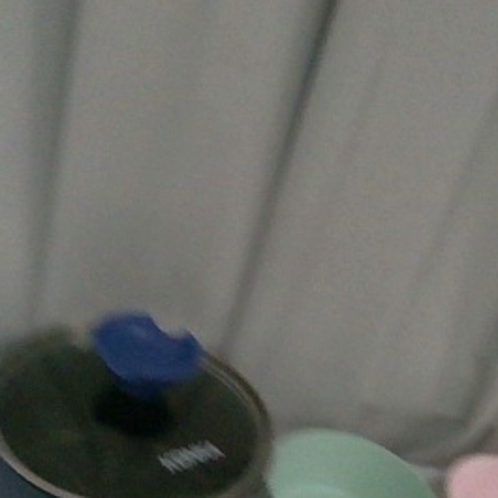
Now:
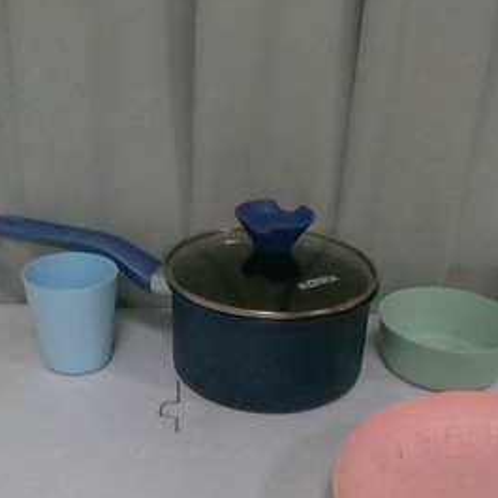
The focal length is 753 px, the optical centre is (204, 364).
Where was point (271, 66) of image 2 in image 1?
[175, 132]
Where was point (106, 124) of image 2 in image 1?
out of view
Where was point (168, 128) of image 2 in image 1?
[18, 186]
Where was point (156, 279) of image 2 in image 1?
out of view
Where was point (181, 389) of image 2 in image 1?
out of view
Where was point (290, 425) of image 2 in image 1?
out of view
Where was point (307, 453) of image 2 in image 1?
out of view
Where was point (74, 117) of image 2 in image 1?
out of view
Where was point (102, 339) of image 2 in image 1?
out of view
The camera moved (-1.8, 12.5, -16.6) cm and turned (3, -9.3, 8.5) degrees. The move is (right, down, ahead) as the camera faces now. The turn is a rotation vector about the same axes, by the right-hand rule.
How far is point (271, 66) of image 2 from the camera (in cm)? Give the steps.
Match in image 1: (175, 132)
Lens distortion: small
With the camera's turn undone = (175, 132) rotated by (-3, 9.3, -8.5) degrees = (266, 171)
Disparity in y = 171 - 66 = 105 px
Pixels from centre = 171 - 364 = -193 px
Depth = (focal length * move down - pixels from centre * move ahead) / disparity = (753 * 12.5 - (-193) * (-16.6)) / 105 = (9412.5 - 3203.8) / 105 = 6208.7 / 105 = 59.1 cm
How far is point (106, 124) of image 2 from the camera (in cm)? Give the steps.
Match in image 1: out of view, so can't triangulate
Depth by eye ≈ 60.9 cm
